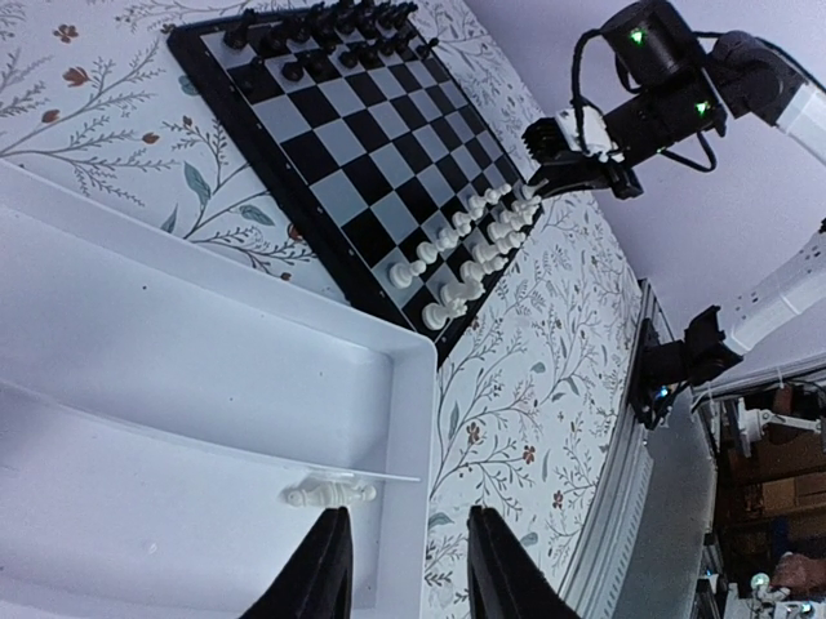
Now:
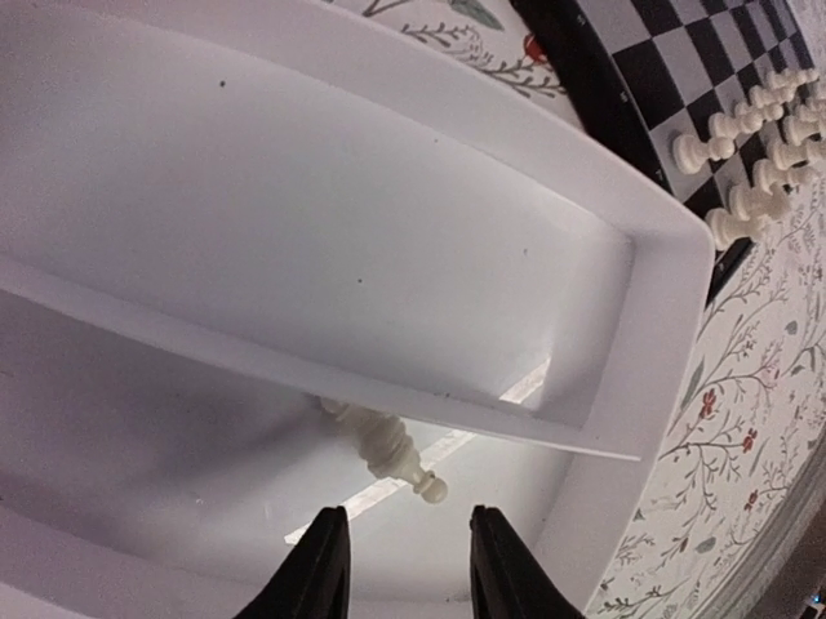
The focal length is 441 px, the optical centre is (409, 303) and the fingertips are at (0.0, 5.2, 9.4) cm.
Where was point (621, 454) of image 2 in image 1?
[409, 477]
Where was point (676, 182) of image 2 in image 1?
[395, 295]
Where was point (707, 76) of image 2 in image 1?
[414, 219]
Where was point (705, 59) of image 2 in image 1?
[412, 208]
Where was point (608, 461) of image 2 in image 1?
[404, 485]
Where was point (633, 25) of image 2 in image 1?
[356, 201]
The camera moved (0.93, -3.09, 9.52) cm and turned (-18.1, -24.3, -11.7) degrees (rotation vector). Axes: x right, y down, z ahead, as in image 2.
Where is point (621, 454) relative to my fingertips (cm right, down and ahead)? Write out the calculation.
Match in image 1: (409, 477)
Lens distortion: too large to triangulate
Estimated depth ~ 13.1 cm
Right of the camera ~ 7.1 cm
Down from the camera ~ 5.1 cm
From the fingertips = (right, down, depth) - fingertips = (7.1, 5.1, 13.1) - (0.0, 5.2, 9.4) = (7.1, -0.1, 3.7) cm
Between the fingers? no
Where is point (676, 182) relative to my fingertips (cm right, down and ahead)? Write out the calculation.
Match in image 1: (395, 295)
Lens distortion: too large to triangulate
Estimated depth ~ 14.3 cm
Right of the camera ~ 10.2 cm
Down from the camera ~ -4.6 cm
From the fingertips = (right, down, depth) - fingertips = (10.2, -4.6, 14.3) - (0.0, 5.2, 9.4) = (10.2, -9.8, 4.9) cm
Between the fingers? no
